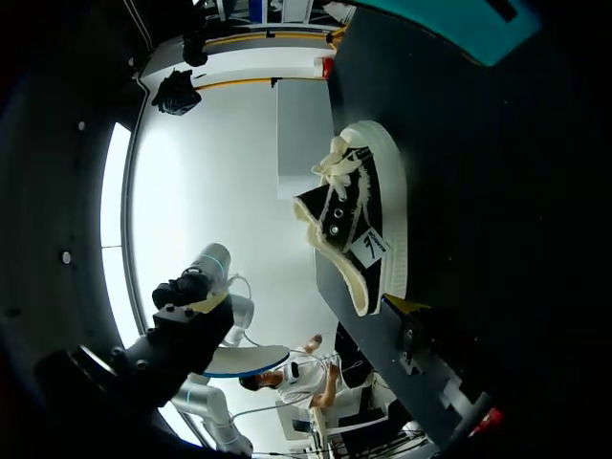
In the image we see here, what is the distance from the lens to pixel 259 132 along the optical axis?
1.633m

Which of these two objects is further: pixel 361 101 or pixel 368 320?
pixel 368 320

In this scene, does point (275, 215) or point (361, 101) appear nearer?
point (361, 101)

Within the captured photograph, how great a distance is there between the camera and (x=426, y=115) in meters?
0.150

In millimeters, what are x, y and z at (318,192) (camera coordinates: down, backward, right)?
(-41, -231, 13)

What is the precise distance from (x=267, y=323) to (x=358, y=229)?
5.418 feet

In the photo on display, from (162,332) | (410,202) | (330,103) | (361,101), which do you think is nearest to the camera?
(162,332)

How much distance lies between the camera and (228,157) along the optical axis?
5.182 ft

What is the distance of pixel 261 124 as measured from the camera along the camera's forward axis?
163.7 cm

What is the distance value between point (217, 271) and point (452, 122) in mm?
529

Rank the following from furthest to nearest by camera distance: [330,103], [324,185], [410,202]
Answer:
[330,103], [324,185], [410,202]

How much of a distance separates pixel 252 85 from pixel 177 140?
0.927 meters

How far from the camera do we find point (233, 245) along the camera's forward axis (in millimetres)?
1567

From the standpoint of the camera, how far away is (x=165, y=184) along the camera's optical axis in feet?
4.856

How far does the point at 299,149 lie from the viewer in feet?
1.455

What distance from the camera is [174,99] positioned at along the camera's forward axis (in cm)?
99.9

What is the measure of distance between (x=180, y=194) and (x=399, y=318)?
73.59 inches

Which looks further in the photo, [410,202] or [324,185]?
[324,185]

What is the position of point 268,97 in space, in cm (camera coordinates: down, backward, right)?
(-128.2, -164.5, -38.6)

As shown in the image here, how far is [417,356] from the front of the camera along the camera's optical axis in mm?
62

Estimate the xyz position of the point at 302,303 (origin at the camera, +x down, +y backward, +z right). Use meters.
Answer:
(0.648, -1.648, -0.043)

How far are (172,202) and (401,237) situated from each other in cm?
184.6

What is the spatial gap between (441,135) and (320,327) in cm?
182.3
